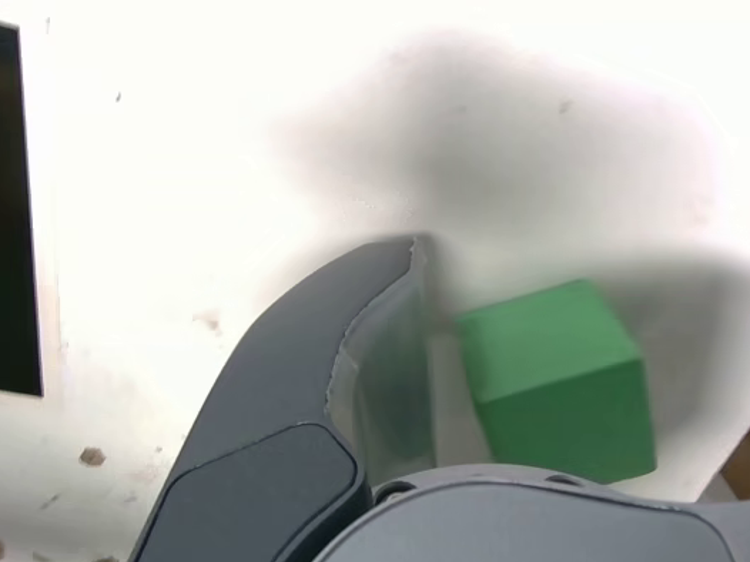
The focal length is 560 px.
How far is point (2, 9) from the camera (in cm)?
12.0
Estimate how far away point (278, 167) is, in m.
0.139
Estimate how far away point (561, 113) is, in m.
0.137
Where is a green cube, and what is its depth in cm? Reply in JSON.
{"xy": [552, 360], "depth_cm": 13.3}
